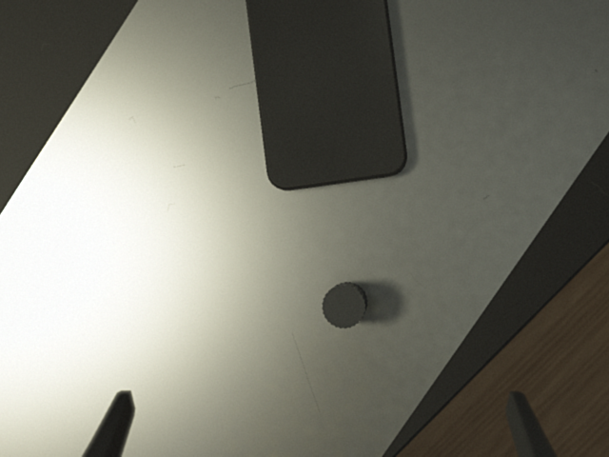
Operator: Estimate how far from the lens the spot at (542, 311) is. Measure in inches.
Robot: Roughly 38.2 inches.
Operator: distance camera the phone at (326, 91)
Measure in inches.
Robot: Roughly 12.9 inches.
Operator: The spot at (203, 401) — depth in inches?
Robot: Roughly 13.5 inches.
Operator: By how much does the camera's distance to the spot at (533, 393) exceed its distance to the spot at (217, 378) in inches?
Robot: Roughly 24.7 inches.
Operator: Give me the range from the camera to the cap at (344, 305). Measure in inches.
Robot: Roughly 12.2 inches.
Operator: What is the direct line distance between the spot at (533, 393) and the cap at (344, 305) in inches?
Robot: Roughly 30.9 inches.
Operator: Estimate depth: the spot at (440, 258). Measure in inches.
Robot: Roughly 12.8 inches.
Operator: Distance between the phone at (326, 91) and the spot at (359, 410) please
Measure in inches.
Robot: Roughly 6.9 inches.
